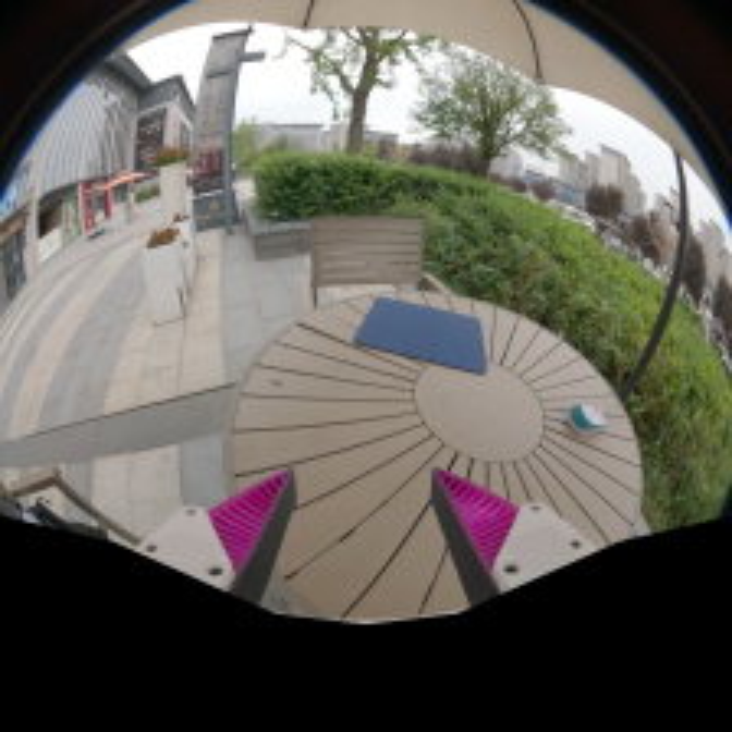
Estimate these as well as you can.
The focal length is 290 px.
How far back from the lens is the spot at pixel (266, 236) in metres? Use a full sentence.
The spot at pixel (266, 236) is at a depth of 2.73m.

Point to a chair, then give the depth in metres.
(367, 256), 1.09m

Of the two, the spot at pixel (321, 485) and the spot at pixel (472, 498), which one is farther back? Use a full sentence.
For the spot at pixel (321, 485) versus the spot at pixel (472, 498), the deeper object is the spot at pixel (321, 485).

